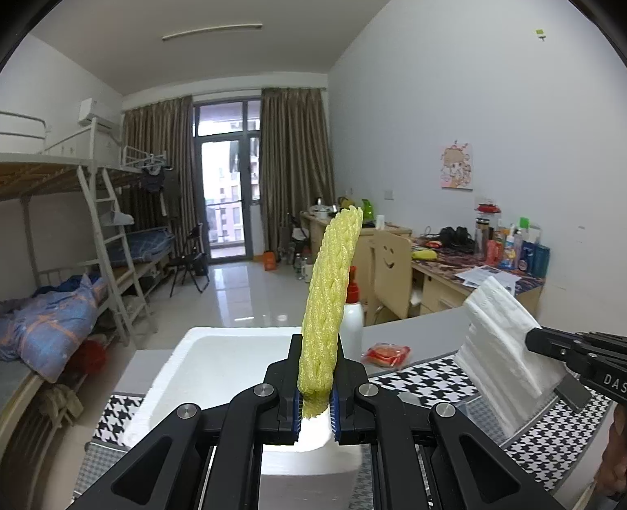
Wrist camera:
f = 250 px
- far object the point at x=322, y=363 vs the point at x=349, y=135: the point at x=349, y=135
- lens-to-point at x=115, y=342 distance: 1.61 m
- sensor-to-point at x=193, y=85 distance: 3.03 m
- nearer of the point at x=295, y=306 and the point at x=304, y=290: the point at x=295, y=306
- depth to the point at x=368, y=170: 2.72 m
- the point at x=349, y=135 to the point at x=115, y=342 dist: 3.54 m
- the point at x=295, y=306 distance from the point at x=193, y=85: 3.76 m
